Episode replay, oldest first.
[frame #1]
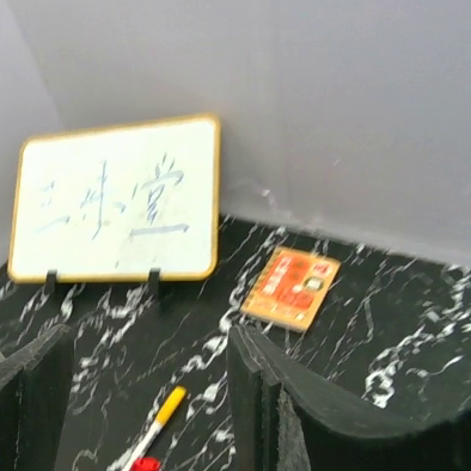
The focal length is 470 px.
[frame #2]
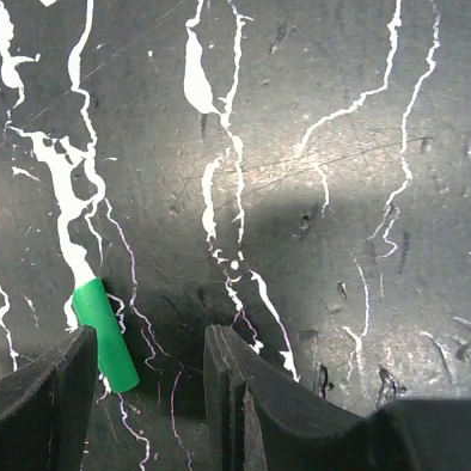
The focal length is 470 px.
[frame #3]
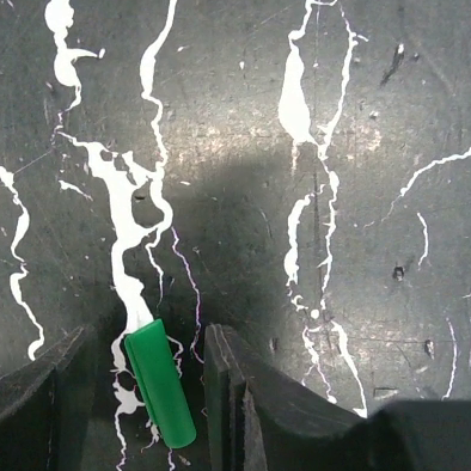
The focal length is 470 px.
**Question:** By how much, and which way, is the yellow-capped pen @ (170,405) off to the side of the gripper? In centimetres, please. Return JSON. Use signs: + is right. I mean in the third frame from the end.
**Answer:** {"right_cm": 0.5}

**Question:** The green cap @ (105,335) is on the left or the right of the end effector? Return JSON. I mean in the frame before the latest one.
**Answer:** {"estimate": "left"}

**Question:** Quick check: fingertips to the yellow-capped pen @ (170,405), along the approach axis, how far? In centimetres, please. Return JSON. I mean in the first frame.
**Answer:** {"estimate_cm": 12.0}

